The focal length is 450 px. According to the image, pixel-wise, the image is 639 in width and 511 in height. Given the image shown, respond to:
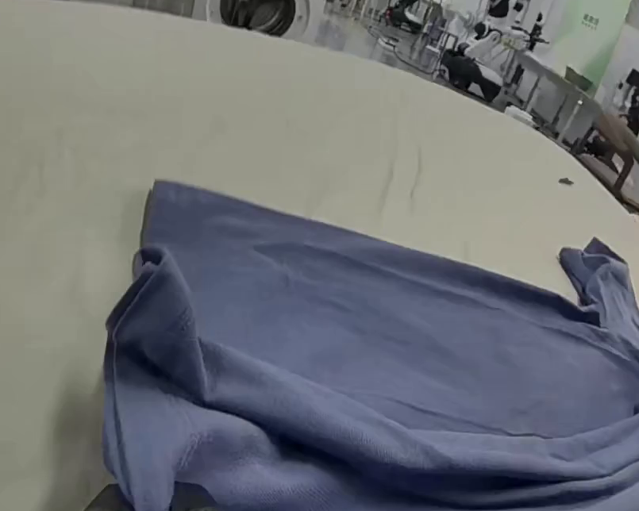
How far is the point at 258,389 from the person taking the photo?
162mm

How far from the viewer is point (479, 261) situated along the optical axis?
439mm

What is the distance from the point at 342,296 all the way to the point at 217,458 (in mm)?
124

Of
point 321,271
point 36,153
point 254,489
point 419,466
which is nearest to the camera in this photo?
point 254,489

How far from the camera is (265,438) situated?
0.153 meters

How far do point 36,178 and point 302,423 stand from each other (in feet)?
0.870

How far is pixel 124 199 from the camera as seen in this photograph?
0.987 feet

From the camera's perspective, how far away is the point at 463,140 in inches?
30.05

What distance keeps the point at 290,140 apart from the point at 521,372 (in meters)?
0.325

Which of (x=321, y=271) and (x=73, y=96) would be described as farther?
(x=73, y=96)

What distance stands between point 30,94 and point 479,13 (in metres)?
5.578

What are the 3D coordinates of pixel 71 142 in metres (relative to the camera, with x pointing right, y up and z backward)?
(-0.204, 0.102, -0.335)

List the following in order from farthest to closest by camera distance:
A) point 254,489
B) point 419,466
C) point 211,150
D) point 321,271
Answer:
point 211,150, point 321,271, point 419,466, point 254,489

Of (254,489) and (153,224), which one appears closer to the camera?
(254,489)

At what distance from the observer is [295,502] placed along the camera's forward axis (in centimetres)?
14.1

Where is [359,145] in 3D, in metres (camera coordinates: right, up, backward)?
(0.052, 0.130, -0.540)

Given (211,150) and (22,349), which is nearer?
(22,349)

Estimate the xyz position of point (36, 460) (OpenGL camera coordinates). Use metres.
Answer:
(-0.112, -0.087, -0.147)

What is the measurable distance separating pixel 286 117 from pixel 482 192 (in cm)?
27.5

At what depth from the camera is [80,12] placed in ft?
2.285

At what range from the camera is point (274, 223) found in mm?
271

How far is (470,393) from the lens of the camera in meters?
0.230

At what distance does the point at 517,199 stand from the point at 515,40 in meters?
5.177
